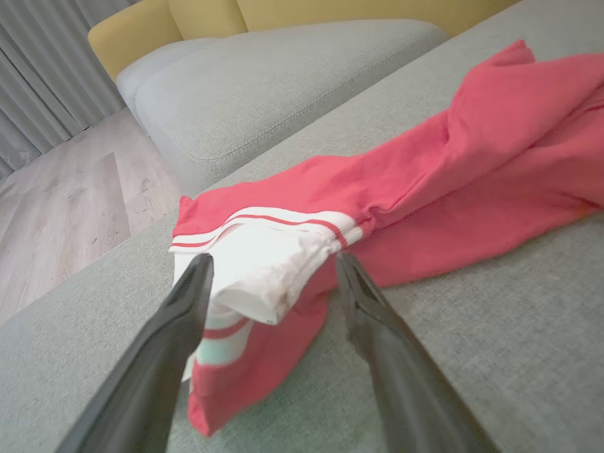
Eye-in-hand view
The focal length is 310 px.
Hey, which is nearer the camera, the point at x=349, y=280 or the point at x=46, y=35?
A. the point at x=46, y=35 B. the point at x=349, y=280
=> B. the point at x=349, y=280
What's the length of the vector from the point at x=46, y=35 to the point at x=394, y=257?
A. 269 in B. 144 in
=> B. 144 in
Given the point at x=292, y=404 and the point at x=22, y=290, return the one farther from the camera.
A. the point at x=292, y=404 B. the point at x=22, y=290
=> B. the point at x=22, y=290
